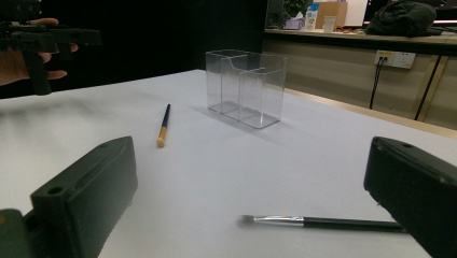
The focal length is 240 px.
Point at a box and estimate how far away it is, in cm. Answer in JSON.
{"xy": [245, 73], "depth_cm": 33.5}
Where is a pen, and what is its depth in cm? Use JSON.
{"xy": [161, 139], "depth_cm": 30.5}
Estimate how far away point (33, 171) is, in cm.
25.9
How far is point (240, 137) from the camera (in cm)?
33.2
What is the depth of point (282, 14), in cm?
196.8
